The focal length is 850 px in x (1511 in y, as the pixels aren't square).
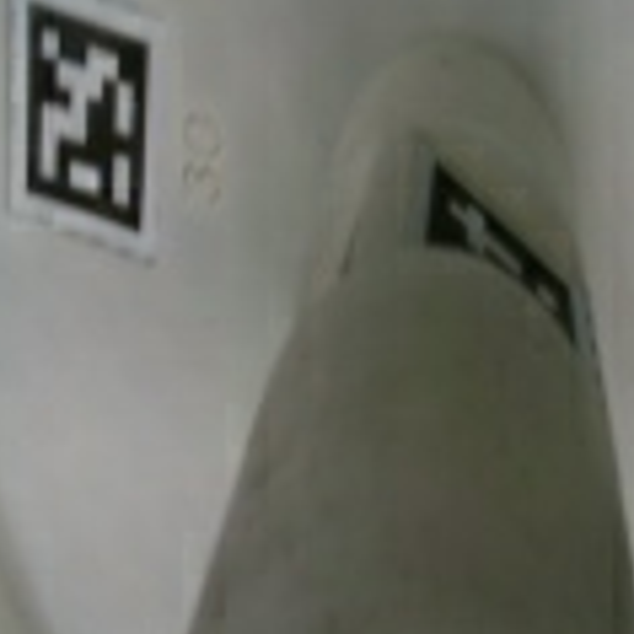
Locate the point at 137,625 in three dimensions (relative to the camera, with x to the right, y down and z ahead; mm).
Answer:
(-35, 34, 170)

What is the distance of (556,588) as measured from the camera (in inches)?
2.38

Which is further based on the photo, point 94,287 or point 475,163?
point 94,287

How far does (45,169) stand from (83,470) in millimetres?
33

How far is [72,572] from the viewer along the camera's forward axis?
0.17 m

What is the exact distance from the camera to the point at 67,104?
0.484 feet

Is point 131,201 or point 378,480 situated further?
point 131,201

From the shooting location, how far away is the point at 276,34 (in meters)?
0.14

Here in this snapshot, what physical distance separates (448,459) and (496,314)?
0.02 meters

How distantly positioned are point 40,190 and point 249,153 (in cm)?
3.7

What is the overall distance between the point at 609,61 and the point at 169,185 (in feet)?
0.24

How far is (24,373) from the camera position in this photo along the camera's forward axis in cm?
16.1

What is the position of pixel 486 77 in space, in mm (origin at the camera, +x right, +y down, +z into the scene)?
(26, -21, 129)

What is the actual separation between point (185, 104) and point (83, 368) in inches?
1.39

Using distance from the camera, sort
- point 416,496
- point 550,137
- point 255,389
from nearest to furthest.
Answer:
point 416,496, point 550,137, point 255,389

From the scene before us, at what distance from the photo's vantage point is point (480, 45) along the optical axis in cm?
13.3

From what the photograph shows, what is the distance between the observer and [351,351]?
0.254 ft

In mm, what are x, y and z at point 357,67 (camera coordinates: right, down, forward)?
(7, -23, 137)

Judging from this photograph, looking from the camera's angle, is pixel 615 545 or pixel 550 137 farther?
pixel 550 137

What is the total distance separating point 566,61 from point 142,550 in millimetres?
94

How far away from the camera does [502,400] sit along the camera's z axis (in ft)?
0.23

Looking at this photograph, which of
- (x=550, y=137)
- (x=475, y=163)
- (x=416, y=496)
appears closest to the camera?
(x=416, y=496)

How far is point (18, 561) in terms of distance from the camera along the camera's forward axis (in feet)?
0.56
